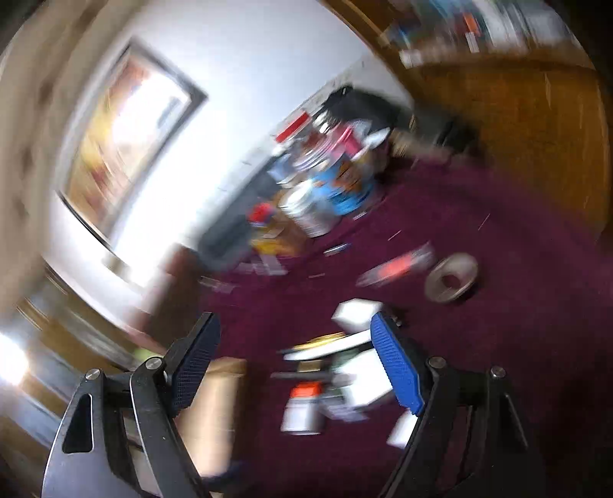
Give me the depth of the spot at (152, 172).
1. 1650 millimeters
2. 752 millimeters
1

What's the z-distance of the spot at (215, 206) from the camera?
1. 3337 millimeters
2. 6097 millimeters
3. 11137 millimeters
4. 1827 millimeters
4

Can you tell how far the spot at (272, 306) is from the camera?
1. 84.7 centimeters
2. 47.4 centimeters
2

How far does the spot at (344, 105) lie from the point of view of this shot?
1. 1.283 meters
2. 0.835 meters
1

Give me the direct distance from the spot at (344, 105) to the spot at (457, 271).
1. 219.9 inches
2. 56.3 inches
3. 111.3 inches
2

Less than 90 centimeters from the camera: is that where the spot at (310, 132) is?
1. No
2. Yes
2

